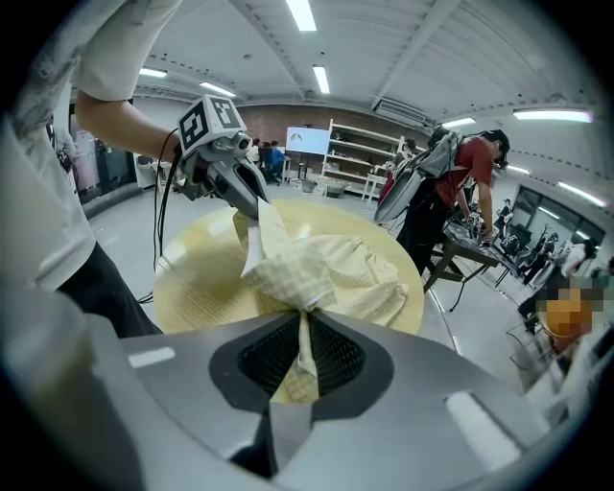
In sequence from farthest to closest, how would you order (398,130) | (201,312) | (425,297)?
(398,130) → (425,297) → (201,312)

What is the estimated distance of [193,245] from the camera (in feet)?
0.941

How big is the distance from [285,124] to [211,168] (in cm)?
527.2

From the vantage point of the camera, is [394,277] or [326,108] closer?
[394,277]

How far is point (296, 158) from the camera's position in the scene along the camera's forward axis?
4.384m

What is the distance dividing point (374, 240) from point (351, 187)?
4.236m

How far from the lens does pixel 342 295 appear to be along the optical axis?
0.662 feet

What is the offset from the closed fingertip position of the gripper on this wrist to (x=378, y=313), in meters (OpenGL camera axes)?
(0.104, -0.048, -0.068)

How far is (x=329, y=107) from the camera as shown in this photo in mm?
3551

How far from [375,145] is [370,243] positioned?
4728mm

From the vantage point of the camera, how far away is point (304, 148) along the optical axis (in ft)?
12.923

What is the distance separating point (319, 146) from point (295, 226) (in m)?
4.401

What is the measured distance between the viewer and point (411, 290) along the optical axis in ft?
0.803

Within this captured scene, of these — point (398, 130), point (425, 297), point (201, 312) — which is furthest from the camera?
point (398, 130)

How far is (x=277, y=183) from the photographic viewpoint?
4.163 m

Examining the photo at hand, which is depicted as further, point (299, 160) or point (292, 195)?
point (299, 160)

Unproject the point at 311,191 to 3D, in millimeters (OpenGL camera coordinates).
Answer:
(110, 1342, -3907)

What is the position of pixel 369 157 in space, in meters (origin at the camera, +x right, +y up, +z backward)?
(1.866, 2.449, -3.807)

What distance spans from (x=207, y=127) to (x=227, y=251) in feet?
0.778

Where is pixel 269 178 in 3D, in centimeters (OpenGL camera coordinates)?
(-112.4, 178.9, -401.1)

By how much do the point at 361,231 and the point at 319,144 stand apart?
4.384 metres

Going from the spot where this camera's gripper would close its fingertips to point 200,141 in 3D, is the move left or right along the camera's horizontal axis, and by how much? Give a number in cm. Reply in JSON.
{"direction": "left", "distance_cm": 12.7}

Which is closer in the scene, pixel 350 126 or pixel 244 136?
pixel 244 136

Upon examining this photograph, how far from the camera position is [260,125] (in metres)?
4.027

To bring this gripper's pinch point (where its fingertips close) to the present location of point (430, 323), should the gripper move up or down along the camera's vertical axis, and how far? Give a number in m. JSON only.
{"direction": "down", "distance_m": 0.657}

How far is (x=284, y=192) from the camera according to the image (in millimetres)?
3593

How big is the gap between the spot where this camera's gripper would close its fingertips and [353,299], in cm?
10.1
